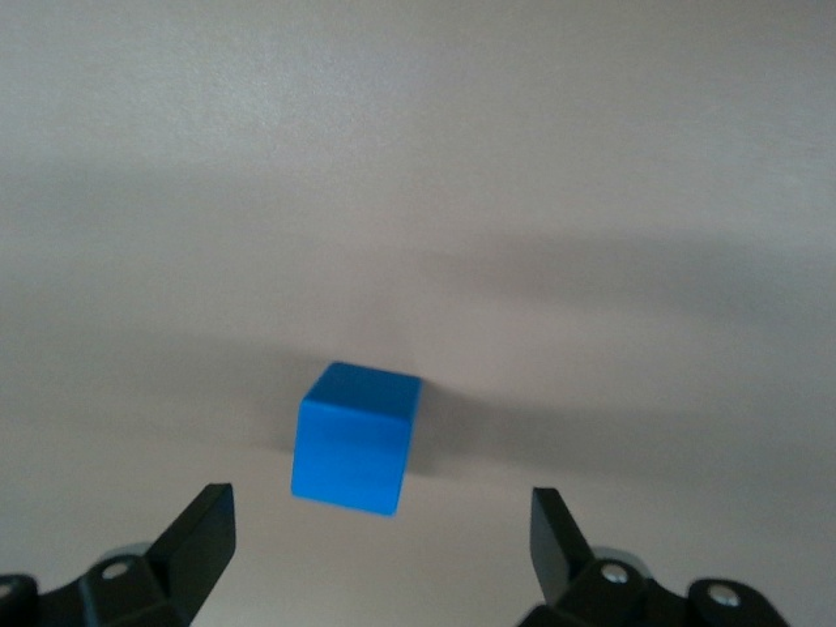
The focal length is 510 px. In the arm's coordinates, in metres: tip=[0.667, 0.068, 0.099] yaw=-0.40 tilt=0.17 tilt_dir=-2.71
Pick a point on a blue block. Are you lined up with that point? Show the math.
Blue block: at (358, 410)
Going straight down, the gripper lands at: (406, 435)
Error right in the image ≈ -0.020 m
Error up in the image ≈ 0.010 m
Image right, in the arm's axes = (cos(yaw), sin(yaw)) = (cos(-0.40), sin(-0.40)) = (0.921, -0.389)
Image up, in the arm's axes = (-sin(yaw), cos(yaw)) = (0.389, 0.921)
Move = error right * image right + error up * image up = -0.020 * (0.921, -0.389) + 0.010 * (0.389, 0.921) = (-0.015, 0.017) m
Target = tip + move = (0.667, 0.068) + (-0.015, 0.017) = (0.652, 0.085) m
Length of the move = sqrt((-0.015)^2 + 0.017^2) = 0.023 m
Lined up (within 0.02 m)? 0.023 >= 0.02, so no
